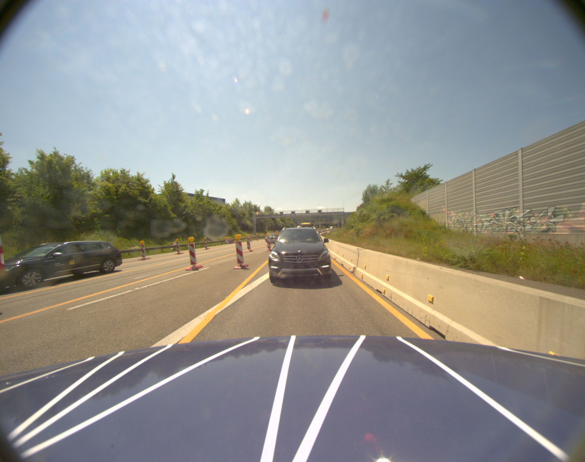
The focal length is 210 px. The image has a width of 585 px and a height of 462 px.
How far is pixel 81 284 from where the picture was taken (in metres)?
8.31

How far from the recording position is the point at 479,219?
15.5m

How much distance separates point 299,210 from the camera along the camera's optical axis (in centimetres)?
5901

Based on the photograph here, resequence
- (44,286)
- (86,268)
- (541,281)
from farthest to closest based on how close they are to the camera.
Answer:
(86,268) → (44,286) → (541,281)

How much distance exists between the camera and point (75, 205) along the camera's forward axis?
23505 mm

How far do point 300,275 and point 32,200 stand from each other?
88.7 feet

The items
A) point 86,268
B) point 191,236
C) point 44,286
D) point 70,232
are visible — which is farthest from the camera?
point 191,236

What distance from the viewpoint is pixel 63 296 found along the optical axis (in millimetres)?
6544

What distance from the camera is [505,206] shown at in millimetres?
13228

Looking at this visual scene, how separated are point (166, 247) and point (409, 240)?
26339 mm

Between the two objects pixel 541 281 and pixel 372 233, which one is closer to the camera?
pixel 541 281

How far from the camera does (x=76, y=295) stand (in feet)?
21.5

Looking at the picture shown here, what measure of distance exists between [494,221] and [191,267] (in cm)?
1987

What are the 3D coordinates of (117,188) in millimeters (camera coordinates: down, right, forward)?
(-6157, -24092, 28049)

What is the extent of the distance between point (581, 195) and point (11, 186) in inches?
1544

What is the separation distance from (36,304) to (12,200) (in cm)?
2358

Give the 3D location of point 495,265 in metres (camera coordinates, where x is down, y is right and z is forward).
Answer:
(1.09, 6.93, 7.05)

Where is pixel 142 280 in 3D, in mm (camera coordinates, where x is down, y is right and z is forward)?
(1946, -6228, 8490)

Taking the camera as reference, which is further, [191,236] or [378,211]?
[191,236]

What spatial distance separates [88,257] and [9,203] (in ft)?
64.4

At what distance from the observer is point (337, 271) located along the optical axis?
8.56 meters

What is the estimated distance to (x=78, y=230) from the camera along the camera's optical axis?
21948 millimetres

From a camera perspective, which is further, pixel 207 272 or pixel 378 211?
pixel 378 211
